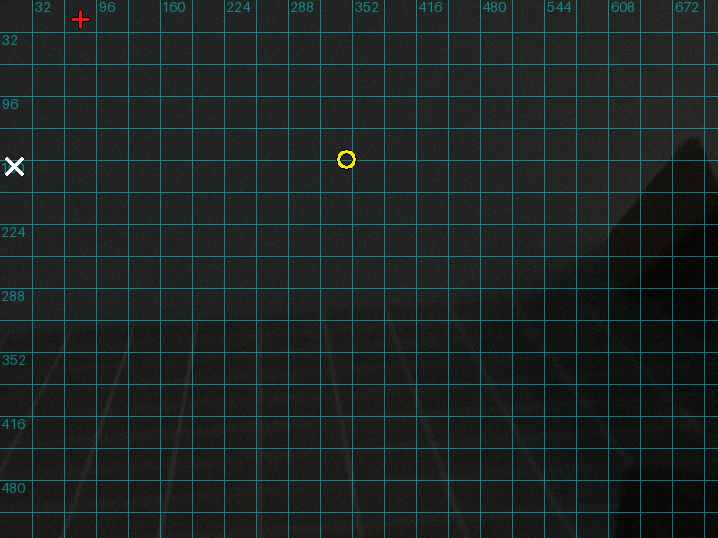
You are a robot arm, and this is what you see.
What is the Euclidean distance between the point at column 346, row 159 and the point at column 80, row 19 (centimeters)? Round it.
20
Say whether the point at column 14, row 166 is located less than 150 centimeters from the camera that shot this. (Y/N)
Y.
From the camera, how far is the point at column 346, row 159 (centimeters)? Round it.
75
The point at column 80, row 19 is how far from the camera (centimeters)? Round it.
69
